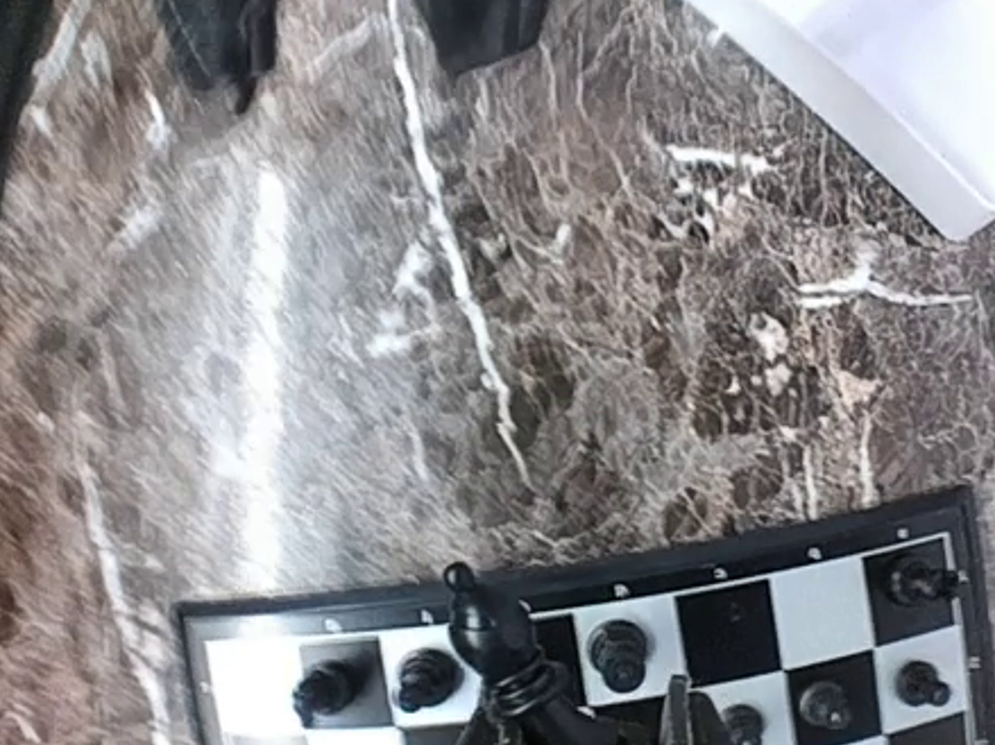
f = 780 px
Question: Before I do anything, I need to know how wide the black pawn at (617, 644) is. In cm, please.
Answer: The black pawn at (617, 644) has a width of 1.7 cm.

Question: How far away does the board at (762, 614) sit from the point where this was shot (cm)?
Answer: Seen from the camera, the board at (762, 614) lies at a depth of 23.3 cm.

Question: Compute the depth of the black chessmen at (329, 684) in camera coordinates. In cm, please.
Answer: Looking through the camera, the black chessmen at (329, 684) is about 21.8 cm away.

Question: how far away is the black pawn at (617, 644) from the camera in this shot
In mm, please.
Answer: The distance between the lens and the black pawn at (617, 644) is 227 mm.

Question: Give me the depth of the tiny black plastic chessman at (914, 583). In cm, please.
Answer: The tiny black plastic chessman at (914, 583) is at a depth of 23.2 cm.

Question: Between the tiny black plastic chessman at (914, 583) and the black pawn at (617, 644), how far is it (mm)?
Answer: The distance of the black pawn at (617, 644) from the tiny black plastic chessman at (914, 583) is about 99 mm.

